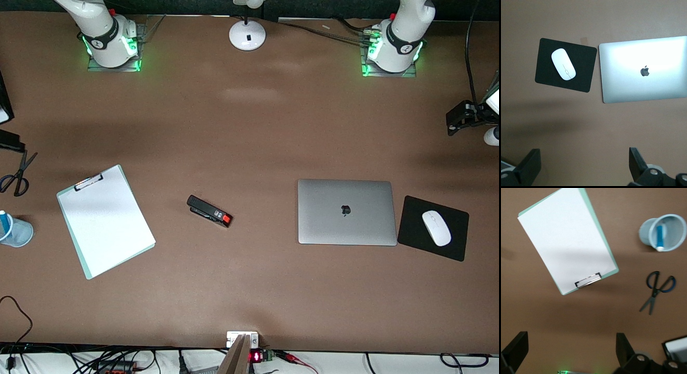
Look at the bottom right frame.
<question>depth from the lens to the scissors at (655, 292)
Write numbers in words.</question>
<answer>fifty-four centimetres</answer>
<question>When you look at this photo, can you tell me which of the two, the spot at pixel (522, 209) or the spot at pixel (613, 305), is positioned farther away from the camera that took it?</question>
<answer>the spot at pixel (613, 305)</answer>
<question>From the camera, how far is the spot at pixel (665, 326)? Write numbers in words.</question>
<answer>fifty-eight centimetres</answer>
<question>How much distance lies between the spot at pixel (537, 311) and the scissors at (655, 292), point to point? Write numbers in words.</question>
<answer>forty-four centimetres</answer>
